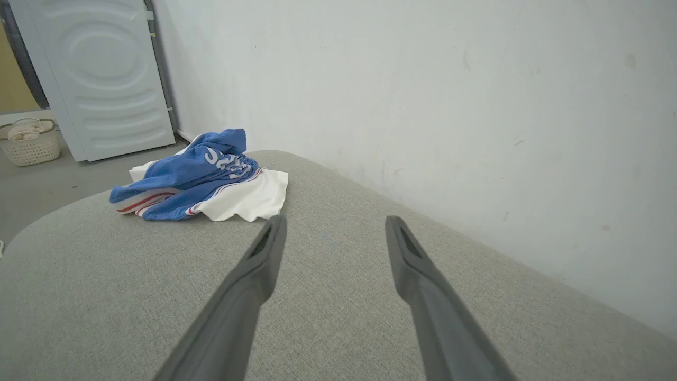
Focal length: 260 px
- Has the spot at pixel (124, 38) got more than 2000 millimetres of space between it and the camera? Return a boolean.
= false
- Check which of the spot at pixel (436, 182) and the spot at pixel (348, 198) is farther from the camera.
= spot at pixel (436, 182)
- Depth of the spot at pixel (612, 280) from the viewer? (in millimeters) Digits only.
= 367
